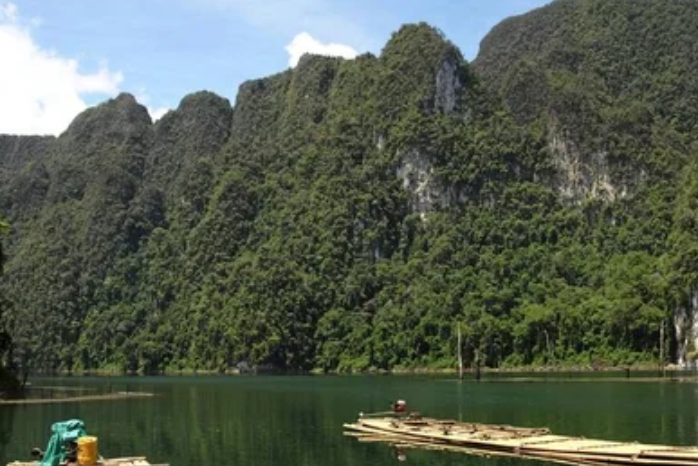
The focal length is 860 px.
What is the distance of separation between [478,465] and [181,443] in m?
11.2

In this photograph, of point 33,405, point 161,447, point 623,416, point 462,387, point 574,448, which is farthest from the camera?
point 462,387

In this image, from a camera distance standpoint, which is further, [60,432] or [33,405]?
[33,405]

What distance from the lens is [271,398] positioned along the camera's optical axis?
57075 millimetres

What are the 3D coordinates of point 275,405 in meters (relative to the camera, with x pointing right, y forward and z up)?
(-4.25, 49.39, -9.94)

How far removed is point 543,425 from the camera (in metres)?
33.8

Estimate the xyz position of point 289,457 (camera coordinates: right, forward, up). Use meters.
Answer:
(-1.78, 25.64, -6.75)

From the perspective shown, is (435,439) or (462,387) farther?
(462,387)

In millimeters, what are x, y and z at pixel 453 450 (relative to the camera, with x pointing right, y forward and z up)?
(3270, 26540, -6795)

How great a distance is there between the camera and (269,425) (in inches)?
1433

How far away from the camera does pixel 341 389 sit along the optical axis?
226ft

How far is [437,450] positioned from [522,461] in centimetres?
403

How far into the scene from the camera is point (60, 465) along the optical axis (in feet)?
56.4

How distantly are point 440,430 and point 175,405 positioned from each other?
25.5m

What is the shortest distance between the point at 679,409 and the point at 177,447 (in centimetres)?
2502

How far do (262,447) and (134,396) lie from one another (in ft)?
114

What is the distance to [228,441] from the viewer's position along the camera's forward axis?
98.9 feet

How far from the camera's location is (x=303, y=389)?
2763 inches

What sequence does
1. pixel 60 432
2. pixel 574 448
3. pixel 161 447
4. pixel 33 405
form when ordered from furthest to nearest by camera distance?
pixel 33 405
pixel 161 447
pixel 574 448
pixel 60 432

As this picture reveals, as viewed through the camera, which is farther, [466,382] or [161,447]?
[466,382]

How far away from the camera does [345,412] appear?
43036mm

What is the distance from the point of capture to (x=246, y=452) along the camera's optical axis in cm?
2703

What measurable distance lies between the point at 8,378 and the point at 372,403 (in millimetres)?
21370
